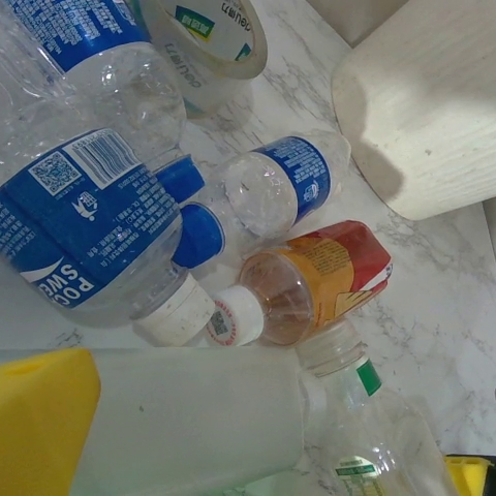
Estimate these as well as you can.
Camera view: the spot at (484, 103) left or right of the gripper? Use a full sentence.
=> With the gripper as reference, the spot at (484, 103) sits to the right.
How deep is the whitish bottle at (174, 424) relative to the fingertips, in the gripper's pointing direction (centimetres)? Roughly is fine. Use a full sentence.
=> Projected onto the approach axis, the distance from the fingertips to the whitish bottle at (174, 424) comes to 2 cm.
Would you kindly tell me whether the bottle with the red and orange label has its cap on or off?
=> Its white cap is on.
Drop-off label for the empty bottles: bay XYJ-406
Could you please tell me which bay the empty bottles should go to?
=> Bay XYJ-406
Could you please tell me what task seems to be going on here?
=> Picking up or sorting plastic bottles
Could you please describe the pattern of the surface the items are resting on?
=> White marble with grey veins
